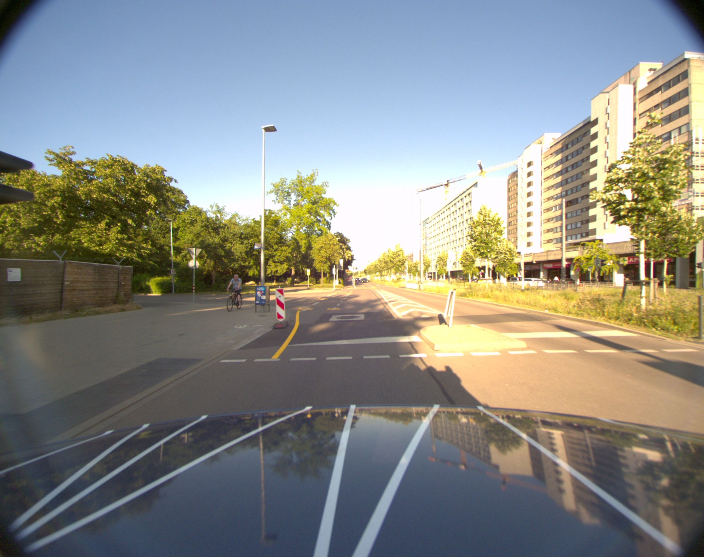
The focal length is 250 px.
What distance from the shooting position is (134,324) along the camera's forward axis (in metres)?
8.97

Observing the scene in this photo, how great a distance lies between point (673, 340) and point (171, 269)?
150 ft

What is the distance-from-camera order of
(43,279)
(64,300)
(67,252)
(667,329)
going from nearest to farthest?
(667,329), (43,279), (64,300), (67,252)

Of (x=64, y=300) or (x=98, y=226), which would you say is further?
(x=98, y=226)

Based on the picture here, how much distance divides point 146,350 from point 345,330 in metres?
5.06

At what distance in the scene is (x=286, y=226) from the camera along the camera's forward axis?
138 feet

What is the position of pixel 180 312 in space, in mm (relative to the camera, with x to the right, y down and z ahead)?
(-8524, 1543, 12168)

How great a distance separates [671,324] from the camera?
6.14m

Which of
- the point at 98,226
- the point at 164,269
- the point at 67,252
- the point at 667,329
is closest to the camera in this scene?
the point at 667,329

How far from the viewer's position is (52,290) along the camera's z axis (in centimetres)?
918

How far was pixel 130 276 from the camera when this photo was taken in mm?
12460

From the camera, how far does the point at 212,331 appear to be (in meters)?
8.15

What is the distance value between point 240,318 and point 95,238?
7807mm

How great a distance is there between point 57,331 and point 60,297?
273 cm

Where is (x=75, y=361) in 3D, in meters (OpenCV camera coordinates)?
(-5.74, 1.66, 5.11)

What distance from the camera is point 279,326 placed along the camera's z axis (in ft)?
29.1

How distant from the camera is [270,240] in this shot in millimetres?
35267

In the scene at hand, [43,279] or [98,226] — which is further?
[98,226]

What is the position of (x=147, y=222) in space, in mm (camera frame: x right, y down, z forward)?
(-12343, -3540, 14842)

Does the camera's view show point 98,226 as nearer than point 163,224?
Yes

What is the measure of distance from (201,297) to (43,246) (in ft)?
40.0

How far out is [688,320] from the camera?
6241 mm

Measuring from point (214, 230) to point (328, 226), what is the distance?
22.7m
